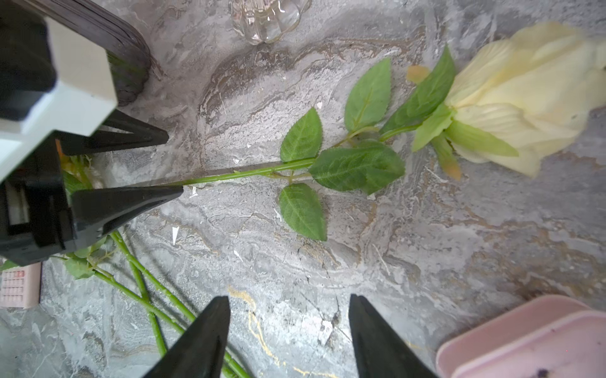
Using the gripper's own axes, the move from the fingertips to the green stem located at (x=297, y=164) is 0.4 cm right, 2.2 cm up and 11.0 cm forward.
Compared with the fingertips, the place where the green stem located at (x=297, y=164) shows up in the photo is higher.
